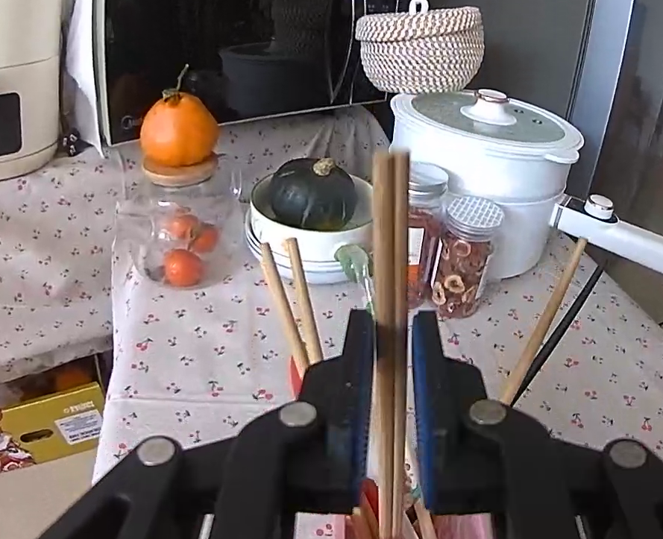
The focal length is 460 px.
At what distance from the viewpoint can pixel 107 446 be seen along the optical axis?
1.036 feet

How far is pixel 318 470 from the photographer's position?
75mm

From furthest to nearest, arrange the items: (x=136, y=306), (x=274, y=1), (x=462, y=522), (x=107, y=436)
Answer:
(x=274, y=1), (x=136, y=306), (x=107, y=436), (x=462, y=522)

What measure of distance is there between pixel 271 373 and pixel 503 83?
2.043 ft

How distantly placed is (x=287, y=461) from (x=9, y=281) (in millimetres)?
586

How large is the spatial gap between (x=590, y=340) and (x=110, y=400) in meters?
0.482

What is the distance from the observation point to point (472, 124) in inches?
18.27

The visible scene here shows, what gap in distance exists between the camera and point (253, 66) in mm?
557

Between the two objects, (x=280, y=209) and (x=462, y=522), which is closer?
(x=462, y=522)

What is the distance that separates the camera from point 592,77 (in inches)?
22.72

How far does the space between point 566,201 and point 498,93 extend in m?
0.152

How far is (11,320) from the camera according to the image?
0.496 m

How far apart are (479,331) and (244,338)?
0.237 m

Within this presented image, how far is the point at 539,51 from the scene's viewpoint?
63.3cm

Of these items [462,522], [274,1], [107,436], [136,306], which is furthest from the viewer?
[274,1]

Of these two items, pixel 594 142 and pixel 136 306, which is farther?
pixel 594 142

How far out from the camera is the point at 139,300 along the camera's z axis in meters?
0.454

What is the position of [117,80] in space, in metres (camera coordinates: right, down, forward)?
(-0.251, -0.204, 0.450)

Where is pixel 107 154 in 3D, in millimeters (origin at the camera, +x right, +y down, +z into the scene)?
(-301, -141, 545)

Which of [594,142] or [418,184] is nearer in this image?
[418,184]

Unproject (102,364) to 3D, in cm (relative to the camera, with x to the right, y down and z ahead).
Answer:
(-34.8, 15.1, 62.6)

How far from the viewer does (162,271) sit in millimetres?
476

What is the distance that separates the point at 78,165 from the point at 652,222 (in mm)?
1497
